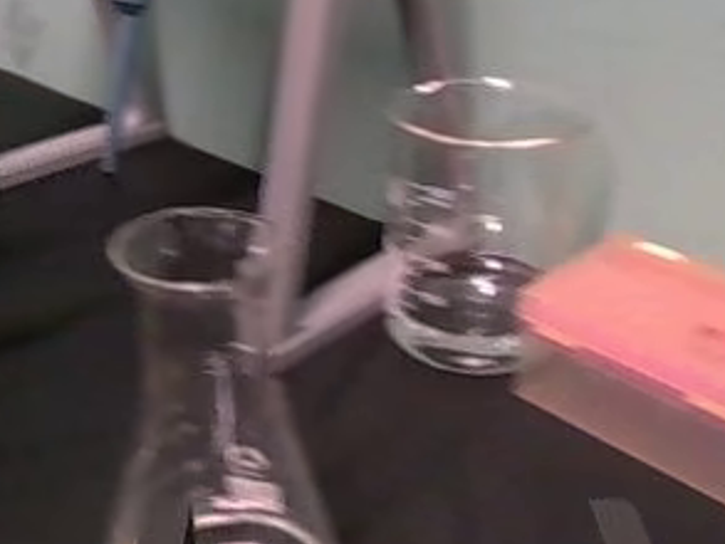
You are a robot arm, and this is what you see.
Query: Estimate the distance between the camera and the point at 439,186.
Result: 41.8 cm
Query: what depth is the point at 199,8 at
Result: 65.4 cm
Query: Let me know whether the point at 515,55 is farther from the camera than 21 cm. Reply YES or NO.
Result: YES
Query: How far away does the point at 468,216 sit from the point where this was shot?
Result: 42.0 cm
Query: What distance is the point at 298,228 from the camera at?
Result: 43.8 cm
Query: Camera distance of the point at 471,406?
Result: 43.9 cm
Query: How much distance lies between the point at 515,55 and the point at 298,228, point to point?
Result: 15.2 cm
